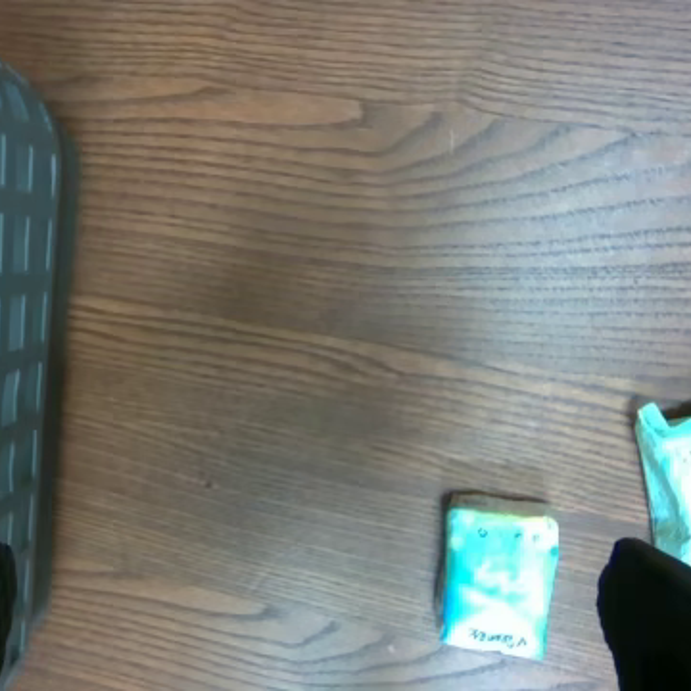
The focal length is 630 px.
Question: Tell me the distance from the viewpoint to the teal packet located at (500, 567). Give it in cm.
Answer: 30.6 centimetres

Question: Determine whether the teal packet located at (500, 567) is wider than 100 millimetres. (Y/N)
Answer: N

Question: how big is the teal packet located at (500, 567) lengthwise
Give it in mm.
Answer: 76 millimetres

